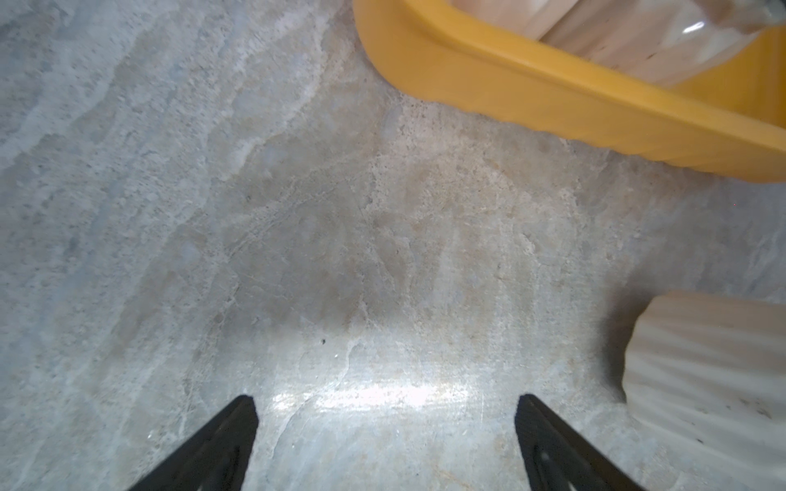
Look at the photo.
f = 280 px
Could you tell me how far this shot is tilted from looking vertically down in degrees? 14
